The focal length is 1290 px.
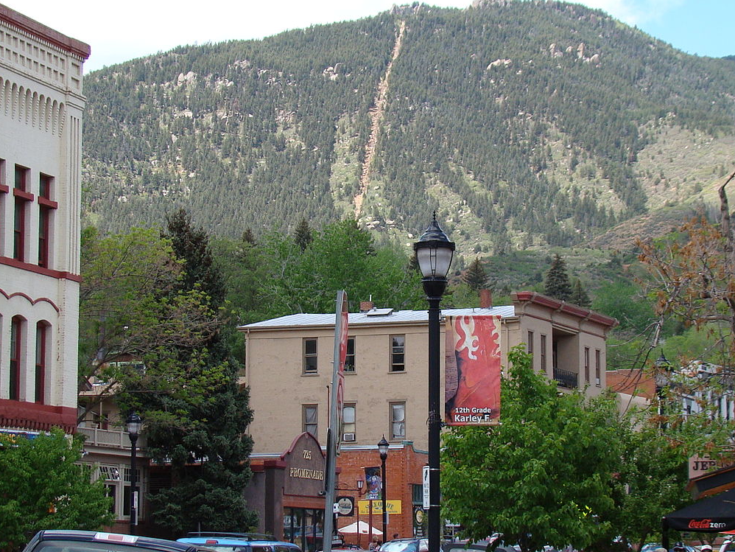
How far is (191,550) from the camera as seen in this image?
37.0 ft

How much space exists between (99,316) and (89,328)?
582mm

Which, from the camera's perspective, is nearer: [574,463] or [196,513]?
[574,463]

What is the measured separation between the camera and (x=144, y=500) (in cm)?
5106

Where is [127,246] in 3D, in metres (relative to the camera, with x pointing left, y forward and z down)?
(9.04, 48.86, -1.10)

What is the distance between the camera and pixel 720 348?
57.7ft

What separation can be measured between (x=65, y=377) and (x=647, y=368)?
26941 millimetres

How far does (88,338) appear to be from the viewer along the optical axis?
161 feet

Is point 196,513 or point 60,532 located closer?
point 60,532

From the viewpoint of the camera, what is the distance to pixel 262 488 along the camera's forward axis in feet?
170

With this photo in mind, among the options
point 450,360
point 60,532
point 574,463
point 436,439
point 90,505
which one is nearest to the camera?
point 60,532

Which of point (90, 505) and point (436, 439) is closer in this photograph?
point (436, 439)

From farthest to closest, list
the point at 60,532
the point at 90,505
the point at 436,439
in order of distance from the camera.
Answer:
the point at 90,505 > the point at 436,439 > the point at 60,532

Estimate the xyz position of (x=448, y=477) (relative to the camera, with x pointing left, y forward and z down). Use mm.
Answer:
(-1486, 23433, 3685)

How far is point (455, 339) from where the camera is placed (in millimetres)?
19147

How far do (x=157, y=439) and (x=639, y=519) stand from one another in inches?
1072

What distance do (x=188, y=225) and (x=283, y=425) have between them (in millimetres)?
10140

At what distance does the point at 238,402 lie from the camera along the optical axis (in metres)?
52.0

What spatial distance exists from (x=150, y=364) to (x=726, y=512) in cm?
3149

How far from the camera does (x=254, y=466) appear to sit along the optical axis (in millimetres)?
52037

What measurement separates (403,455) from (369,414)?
3.17m

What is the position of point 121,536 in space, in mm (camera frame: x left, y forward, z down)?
(2156, 11308, 2283)

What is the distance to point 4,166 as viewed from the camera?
38.6 metres
